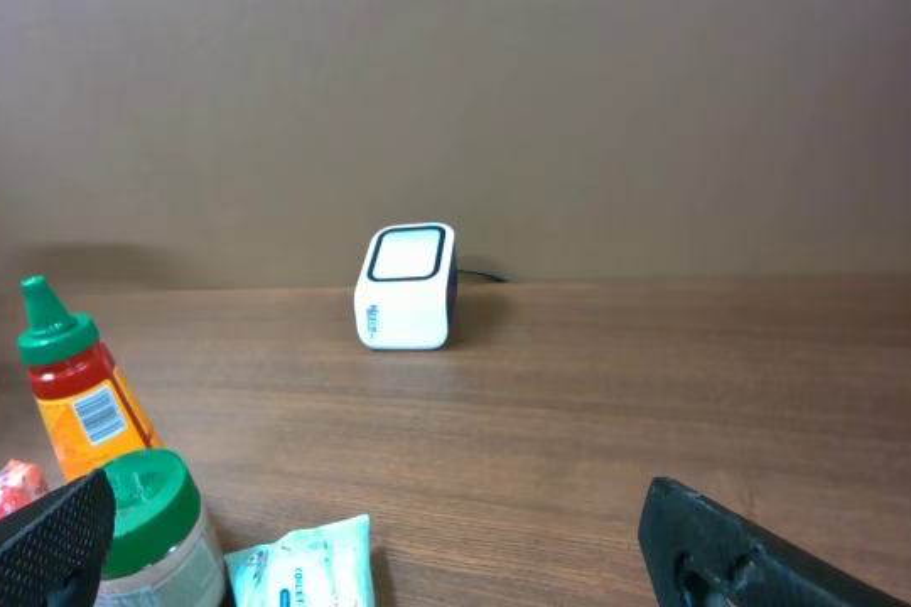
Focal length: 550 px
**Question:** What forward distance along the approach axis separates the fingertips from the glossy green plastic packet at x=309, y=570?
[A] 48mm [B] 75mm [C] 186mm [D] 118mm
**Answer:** D

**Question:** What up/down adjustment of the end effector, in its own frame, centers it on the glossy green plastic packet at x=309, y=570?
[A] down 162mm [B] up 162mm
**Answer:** A

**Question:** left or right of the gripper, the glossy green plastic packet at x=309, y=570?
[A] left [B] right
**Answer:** A

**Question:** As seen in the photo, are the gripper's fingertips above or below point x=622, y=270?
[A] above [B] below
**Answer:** B

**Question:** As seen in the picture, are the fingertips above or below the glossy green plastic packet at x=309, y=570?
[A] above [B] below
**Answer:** A

